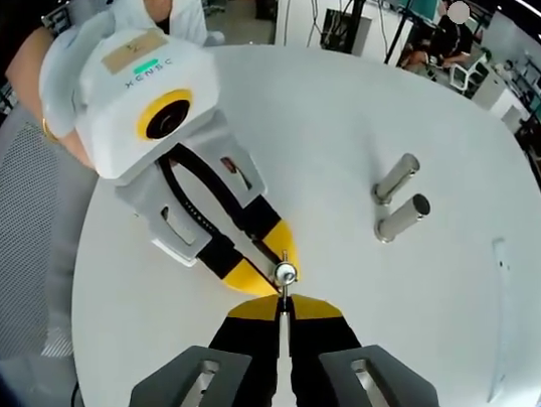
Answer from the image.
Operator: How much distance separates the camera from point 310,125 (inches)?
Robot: 9.9 inches.
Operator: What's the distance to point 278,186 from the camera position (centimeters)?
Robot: 21.1 centimeters.
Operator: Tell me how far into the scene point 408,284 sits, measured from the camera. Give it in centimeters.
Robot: 16.9 centimeters.
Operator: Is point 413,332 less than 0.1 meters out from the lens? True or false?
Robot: False.
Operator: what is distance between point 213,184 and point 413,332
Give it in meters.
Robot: 0.227 meters.
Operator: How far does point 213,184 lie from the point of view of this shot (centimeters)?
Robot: 13.1 centimeters.
